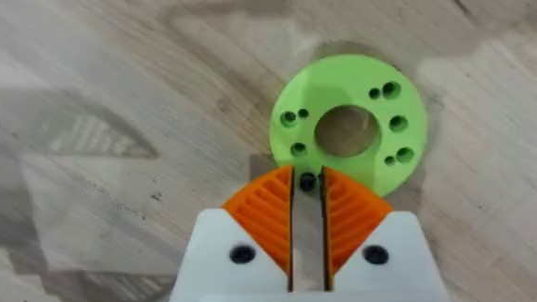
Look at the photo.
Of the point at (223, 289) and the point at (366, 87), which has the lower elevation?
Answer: the point at (366, 87)
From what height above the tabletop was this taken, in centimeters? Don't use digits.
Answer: twenty centimetres
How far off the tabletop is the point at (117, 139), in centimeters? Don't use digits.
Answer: zero centimetres
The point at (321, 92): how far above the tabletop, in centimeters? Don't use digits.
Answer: two centimetres
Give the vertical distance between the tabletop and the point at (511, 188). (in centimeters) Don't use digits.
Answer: zero centimetres
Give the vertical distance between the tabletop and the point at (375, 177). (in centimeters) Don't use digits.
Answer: three centimetres
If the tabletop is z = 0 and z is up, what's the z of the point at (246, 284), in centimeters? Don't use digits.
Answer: thirteen centimetres
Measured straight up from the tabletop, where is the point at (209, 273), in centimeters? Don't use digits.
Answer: twelve centimetres
